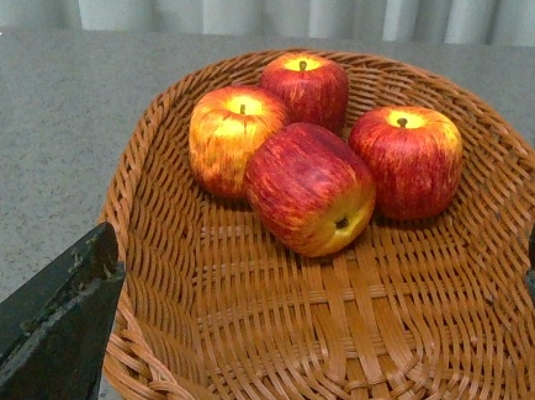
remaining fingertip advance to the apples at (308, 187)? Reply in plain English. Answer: Only counting the approach direction, the apples at (308, 187) is forward of the fingertip plane by 12.7cm.
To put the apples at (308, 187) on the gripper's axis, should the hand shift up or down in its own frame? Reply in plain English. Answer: For pointing at the apples at (308, 187), the required vertical shift in the end effector's frame is down.
